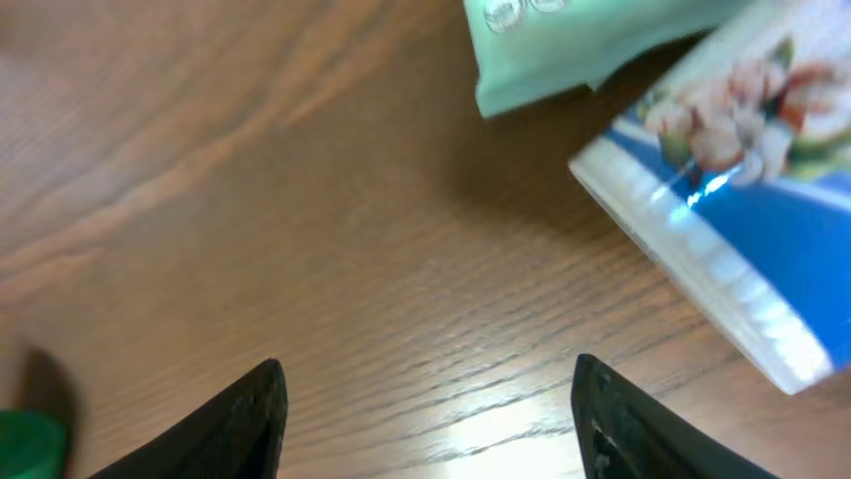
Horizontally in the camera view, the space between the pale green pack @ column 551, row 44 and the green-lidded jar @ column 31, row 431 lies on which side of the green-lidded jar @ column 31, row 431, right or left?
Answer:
right
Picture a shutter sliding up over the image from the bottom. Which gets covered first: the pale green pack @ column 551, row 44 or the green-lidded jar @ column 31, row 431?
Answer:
the green-lidded jar
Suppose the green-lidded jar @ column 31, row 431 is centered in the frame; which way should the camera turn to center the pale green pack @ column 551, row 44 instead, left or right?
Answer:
right
